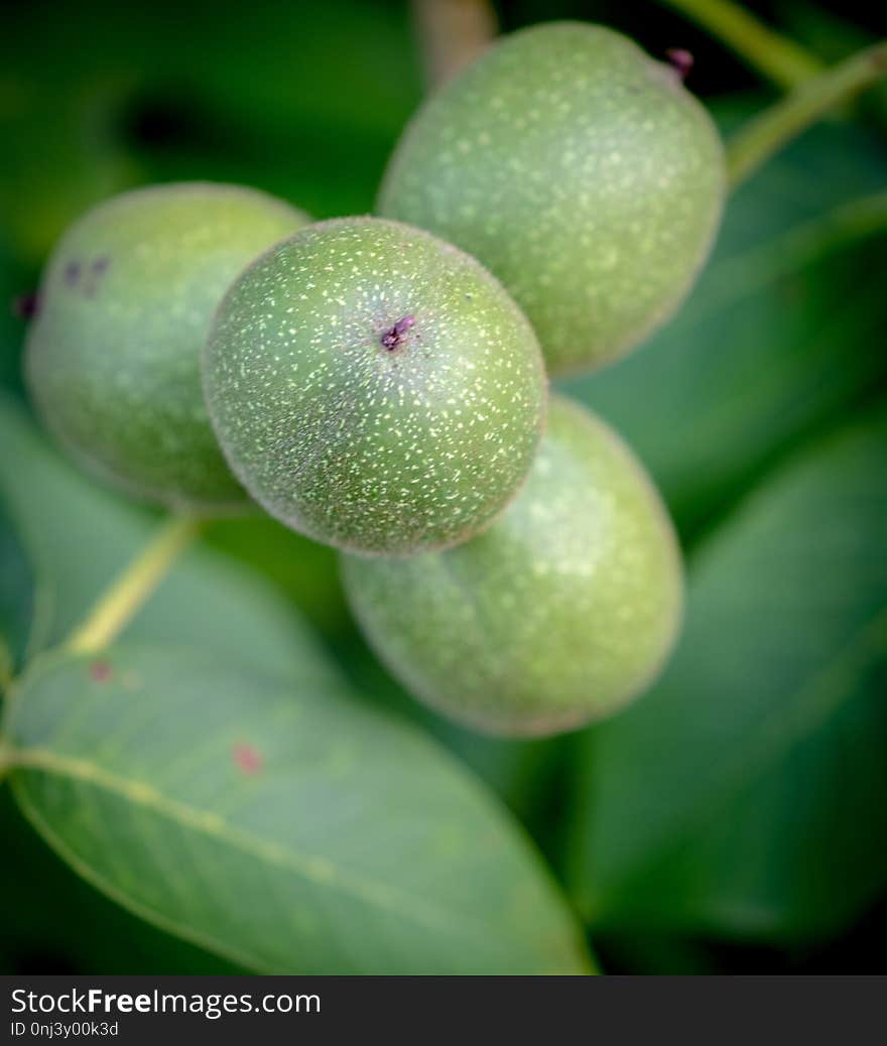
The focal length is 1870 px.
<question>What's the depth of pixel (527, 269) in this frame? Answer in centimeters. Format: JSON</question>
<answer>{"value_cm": 22.5}</answer>
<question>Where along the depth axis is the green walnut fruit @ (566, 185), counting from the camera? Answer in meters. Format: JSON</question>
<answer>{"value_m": 0.223}</answer>
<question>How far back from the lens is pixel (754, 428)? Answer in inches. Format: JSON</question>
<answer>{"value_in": 11.5}</answer>
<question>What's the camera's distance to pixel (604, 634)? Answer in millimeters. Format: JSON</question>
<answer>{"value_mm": 235}</answer>
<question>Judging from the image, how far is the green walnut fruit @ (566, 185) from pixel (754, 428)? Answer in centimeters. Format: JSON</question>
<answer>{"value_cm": 8.1}</answer>
